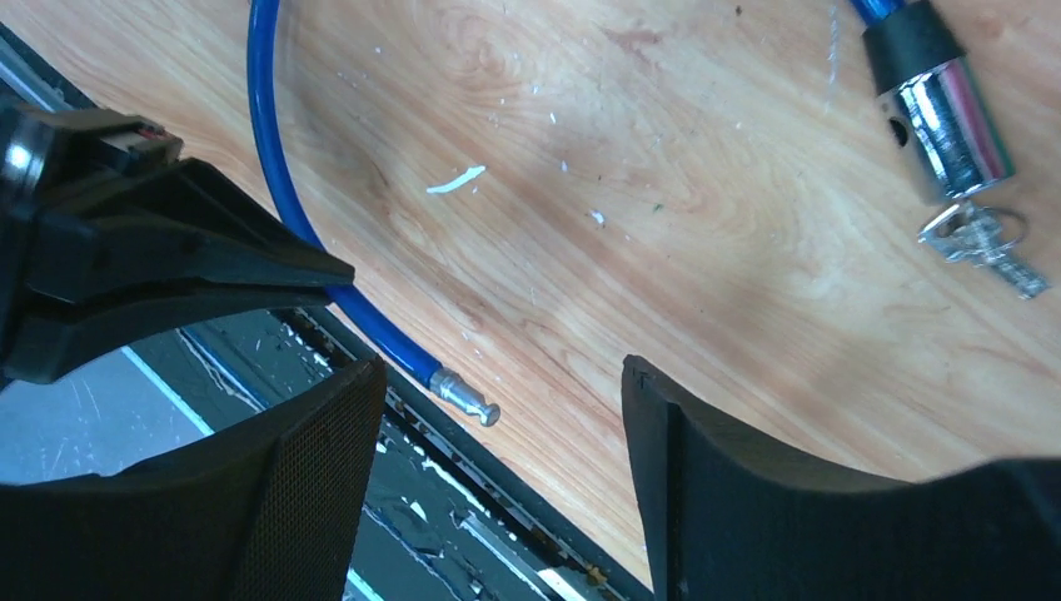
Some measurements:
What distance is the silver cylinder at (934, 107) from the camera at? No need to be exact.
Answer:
170 mm
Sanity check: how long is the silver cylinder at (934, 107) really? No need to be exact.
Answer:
42 mm
